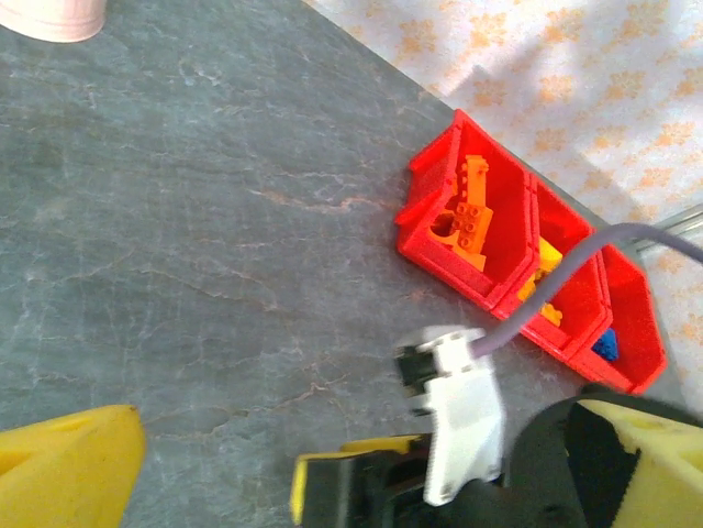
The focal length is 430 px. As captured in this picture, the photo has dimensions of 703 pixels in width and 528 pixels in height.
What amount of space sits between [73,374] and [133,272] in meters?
0.072

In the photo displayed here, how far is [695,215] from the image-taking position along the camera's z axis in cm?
79.7

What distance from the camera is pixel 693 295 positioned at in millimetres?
774

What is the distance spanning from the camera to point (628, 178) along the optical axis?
76.1 centimetres

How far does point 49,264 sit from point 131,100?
0.492 feet

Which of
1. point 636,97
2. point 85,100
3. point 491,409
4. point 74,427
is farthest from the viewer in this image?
point 636,97

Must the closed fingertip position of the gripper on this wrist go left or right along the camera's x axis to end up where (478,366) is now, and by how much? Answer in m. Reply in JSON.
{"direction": "right", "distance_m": 0.064}

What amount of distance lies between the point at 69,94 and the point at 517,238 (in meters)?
0.411

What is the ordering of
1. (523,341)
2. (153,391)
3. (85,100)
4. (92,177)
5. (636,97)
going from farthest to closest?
(636,97) → (523,341) → (85,100) → (92,177) → (153,391)

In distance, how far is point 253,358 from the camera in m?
0.304

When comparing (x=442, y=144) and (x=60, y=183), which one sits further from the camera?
(x=442, y=144)

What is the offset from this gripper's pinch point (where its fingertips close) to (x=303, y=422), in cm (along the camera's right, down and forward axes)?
(-3.1, 7.7, 21.1)

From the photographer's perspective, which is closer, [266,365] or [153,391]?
[153,391]

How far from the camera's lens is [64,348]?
0.795ft

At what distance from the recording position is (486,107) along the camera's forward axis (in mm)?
667

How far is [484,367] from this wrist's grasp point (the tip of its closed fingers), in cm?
14.2

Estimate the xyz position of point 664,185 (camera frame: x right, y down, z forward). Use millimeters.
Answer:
(570, -143, 767)

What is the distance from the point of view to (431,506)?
0.617 ft

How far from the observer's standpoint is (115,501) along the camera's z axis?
8.6 centimetres

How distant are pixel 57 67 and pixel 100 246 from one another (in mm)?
145

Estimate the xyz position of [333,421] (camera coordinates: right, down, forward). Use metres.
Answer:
(-0.009, 0.116, 0.318)

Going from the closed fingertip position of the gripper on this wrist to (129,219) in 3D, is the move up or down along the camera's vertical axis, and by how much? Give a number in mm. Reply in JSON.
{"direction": "up", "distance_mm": 66}

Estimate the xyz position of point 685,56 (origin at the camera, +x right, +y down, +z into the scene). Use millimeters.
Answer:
(456, -279, 576)

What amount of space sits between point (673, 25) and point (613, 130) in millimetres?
164

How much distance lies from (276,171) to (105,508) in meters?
0.334

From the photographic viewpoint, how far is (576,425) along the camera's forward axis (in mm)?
90

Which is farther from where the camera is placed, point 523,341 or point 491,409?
point 523,341
